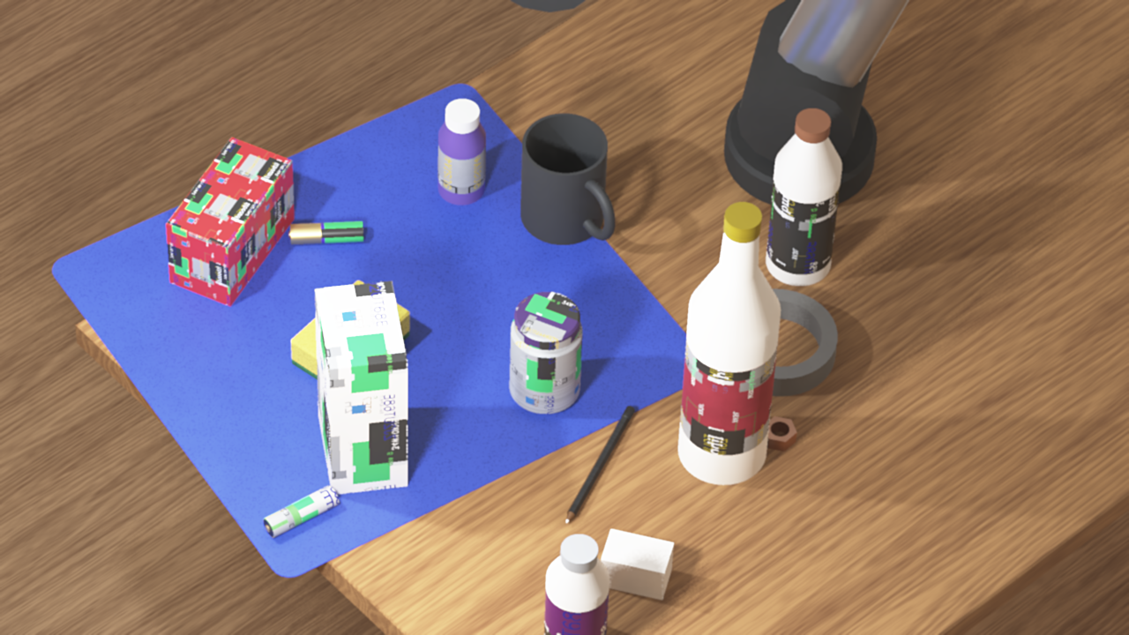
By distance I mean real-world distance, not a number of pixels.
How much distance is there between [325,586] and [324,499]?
862 mm

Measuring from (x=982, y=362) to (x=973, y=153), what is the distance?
9.94 inches

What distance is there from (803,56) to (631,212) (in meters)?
0.22

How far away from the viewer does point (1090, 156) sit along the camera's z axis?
3824 millimetres

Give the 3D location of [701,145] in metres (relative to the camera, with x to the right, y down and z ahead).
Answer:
(0.126, -0.157, 3.819)

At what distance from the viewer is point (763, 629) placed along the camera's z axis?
346.1cm

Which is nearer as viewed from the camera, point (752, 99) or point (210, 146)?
point (752, 99)

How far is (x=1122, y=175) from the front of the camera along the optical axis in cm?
380.9

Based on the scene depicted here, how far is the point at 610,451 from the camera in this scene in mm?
3572

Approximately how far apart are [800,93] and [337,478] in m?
0.54

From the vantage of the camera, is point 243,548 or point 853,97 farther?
point 243,548

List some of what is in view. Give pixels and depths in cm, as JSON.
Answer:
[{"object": "box", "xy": [362, 386], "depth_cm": 343.7}, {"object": "bottle", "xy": [804, 203], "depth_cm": 362.8}]

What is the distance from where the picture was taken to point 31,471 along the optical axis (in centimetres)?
445.5

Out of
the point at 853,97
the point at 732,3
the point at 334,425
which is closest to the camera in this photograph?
the point at 334,425

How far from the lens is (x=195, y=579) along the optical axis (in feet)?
14.33

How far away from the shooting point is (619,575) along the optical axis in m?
3.47

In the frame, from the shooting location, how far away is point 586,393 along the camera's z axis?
362.1 cm

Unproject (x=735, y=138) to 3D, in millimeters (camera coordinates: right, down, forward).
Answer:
(155, -162, 3778)
